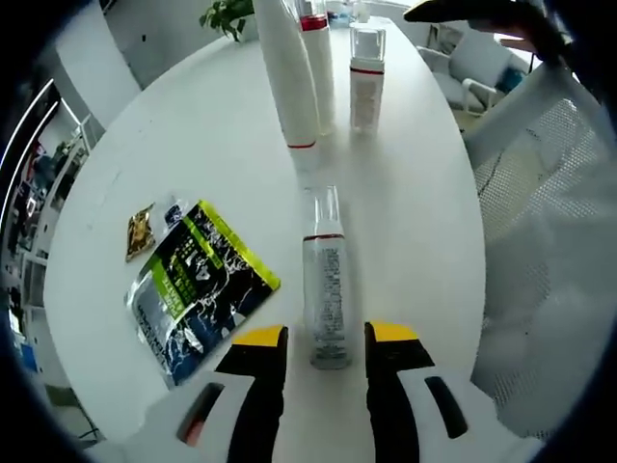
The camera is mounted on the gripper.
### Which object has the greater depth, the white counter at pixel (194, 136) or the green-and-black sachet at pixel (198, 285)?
The white counter

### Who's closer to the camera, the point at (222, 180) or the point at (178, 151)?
The point at (222, 180)

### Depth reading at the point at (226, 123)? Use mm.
241 millimeters

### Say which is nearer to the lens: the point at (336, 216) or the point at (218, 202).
The point at (336, 216)

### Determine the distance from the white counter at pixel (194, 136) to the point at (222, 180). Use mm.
127 millimeters

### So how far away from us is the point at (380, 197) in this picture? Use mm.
169 millimeters

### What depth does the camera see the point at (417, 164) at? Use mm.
180 millimeters

